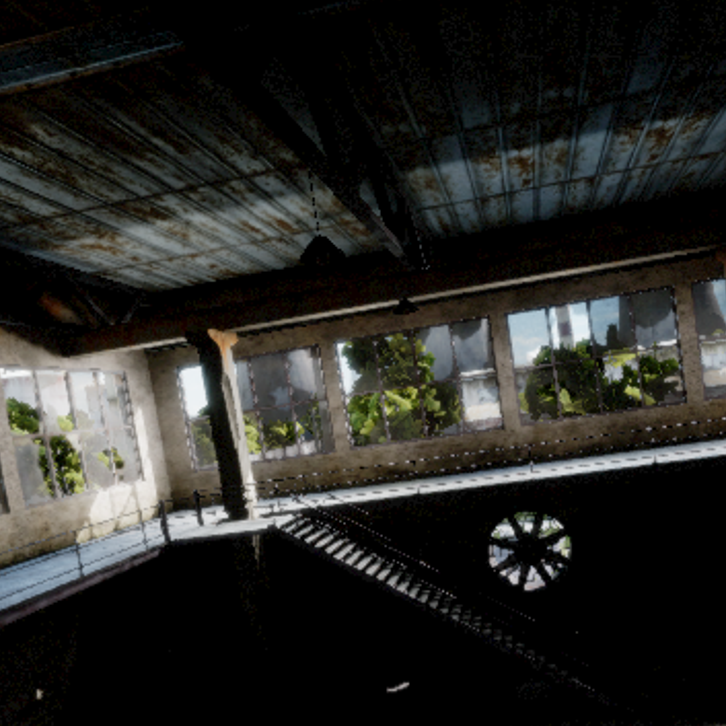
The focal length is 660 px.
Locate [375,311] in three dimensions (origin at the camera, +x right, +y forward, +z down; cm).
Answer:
(35, 1574, -113)

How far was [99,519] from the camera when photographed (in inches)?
560

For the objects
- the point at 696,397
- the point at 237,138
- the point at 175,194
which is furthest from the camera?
the point at 696,397

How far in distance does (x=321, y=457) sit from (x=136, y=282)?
580 cm

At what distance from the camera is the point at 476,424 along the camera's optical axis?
3627 cm

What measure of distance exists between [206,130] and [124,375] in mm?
8552

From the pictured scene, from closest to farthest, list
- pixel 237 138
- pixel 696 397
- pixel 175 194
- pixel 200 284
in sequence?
pixel 237 138
pixel 175 194
pixel 696 397
pixel 200 284

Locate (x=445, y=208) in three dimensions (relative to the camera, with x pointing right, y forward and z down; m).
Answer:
(1.68, 13.40, -2.98)

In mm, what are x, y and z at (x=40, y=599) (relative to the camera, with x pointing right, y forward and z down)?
(-4298, 9046, 3214)

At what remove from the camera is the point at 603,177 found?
12.6 metres

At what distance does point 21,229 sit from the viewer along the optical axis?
12.0 metres

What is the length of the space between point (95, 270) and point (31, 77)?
750cm

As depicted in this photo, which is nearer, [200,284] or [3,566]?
[3,566]

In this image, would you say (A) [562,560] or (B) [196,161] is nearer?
(B) [196,161]

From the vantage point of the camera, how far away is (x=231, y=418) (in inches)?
528

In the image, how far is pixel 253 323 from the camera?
13258 millimetres

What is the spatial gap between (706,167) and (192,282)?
11605 millimetres

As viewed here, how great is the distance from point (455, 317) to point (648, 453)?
17.4 ft

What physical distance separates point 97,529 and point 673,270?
1352 centimetres

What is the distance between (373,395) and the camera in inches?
1253

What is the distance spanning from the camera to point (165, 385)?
56.1 feet

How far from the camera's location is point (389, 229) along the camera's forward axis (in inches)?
419
